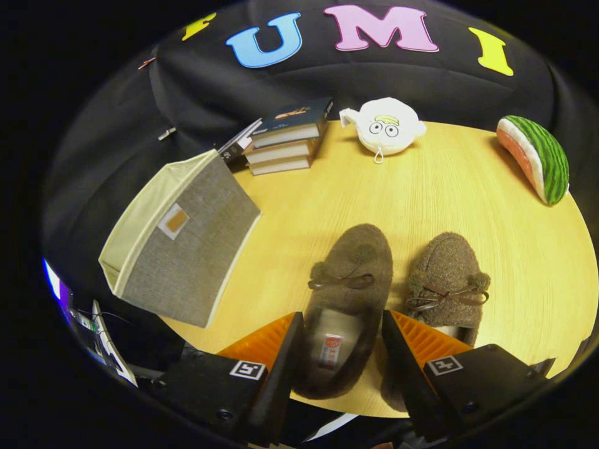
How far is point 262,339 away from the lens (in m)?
0.10

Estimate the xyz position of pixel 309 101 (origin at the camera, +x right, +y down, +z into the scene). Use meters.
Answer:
(0.008, -0.457, 0.552)

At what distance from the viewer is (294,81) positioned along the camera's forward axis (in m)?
0.60

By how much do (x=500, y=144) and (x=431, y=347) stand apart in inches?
25.05

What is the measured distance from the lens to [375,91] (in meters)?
0.55

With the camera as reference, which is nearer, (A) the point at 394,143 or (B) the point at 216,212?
(B) the point at 216,212

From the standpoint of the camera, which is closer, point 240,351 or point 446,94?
point 240,351

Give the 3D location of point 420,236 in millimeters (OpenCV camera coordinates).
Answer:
(169, 18, 253)

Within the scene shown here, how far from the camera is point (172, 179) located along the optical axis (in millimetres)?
381

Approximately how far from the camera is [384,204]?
315 mm

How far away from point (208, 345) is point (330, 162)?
48.8cm

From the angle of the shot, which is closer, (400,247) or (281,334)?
(281,334)

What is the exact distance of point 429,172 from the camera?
1.081 feet

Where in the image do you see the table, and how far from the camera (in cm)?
(487, 206), 23.3 cm

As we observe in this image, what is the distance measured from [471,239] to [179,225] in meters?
0.41

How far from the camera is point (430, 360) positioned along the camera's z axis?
58 millimetres

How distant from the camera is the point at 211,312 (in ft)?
0.94

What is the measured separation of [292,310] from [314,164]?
366mm
